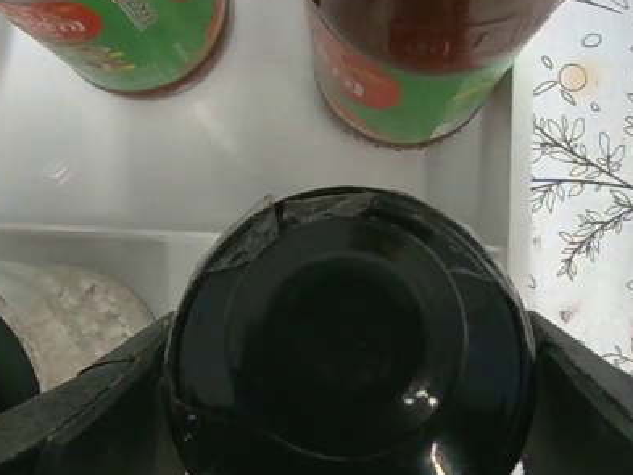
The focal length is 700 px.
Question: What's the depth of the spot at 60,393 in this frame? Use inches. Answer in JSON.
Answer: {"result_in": 4.0}

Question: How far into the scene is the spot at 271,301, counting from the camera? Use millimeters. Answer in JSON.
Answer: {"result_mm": 104}

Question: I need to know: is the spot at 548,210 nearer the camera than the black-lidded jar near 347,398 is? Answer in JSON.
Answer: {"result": false}

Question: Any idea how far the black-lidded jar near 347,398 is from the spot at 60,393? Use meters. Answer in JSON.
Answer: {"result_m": 0.041}

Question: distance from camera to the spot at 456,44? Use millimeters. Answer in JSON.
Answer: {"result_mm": 120}

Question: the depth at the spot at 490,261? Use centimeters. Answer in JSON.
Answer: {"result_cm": 11.1}

